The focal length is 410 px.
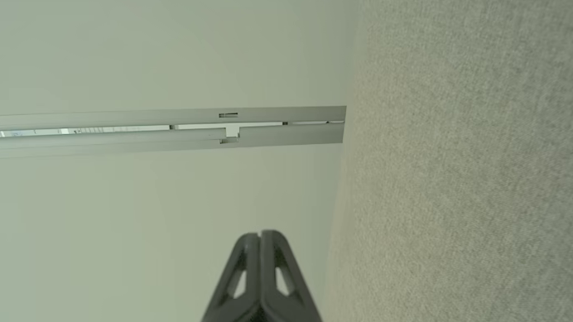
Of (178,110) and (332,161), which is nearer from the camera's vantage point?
(178,110)

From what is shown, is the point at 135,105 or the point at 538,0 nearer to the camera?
the point at 538,0

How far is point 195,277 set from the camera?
922 millimetres

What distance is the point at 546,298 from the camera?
17.2 centimetres

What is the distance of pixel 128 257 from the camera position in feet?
2.873

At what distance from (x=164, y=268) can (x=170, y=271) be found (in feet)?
0.058

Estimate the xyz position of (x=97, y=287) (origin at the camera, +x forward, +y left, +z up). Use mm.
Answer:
(899, 446, -298)

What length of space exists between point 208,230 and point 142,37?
40.4 centimetres

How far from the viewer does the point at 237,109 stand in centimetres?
77.0

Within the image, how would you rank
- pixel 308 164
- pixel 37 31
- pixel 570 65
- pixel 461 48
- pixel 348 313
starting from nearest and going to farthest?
pixel 570 65 → pixel 461 48 → pixel 348 313 → pixel 37 31 → pixel 308 164

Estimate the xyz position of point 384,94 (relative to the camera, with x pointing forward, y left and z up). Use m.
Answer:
(0.348, -0.079, 0.052)

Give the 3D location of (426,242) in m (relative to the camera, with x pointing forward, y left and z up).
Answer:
(0.268, -0.090, -0.053)

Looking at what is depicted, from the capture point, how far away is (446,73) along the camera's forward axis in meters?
0.253

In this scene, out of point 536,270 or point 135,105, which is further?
point 135,105

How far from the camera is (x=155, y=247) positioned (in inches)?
34.32

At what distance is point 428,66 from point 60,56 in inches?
25.43

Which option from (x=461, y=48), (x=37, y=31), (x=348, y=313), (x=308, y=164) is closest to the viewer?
(x=461, y=48)

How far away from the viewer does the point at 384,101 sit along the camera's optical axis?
1.141 feet

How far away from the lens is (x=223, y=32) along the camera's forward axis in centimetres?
71.1

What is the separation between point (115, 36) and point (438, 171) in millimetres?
616

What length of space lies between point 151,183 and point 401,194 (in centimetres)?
61.2

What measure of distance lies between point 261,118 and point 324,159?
0.152 metres

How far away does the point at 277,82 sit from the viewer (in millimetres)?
761
